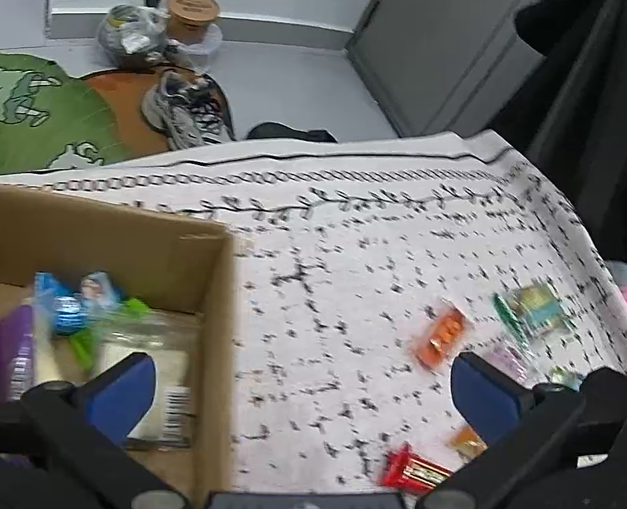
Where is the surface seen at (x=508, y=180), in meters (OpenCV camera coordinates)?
(0.221, -0.083, 0.531)

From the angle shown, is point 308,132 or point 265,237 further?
point 308,132

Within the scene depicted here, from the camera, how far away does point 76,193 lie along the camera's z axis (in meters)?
0.33

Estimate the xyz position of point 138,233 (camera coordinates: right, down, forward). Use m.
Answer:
(-0.091, -0.011, 0.249)

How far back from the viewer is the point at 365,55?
4.704 ft

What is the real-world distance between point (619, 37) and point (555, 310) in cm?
30.2

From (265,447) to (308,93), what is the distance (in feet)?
3.79

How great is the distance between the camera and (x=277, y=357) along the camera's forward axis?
1.066ft

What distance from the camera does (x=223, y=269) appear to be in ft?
0.82

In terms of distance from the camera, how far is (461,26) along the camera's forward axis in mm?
1102

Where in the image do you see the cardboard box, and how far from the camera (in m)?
(68, 301), 0.256 m

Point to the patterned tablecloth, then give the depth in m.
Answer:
(342,275), 0.376 m

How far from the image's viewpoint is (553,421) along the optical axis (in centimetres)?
8.0

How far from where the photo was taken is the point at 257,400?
30.3 cm

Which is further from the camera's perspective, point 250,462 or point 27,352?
point 250,462

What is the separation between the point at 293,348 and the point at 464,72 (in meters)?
1.02

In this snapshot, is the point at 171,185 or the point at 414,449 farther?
the point at 171,185

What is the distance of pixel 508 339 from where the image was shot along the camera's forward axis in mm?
391

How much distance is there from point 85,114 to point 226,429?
0.94m
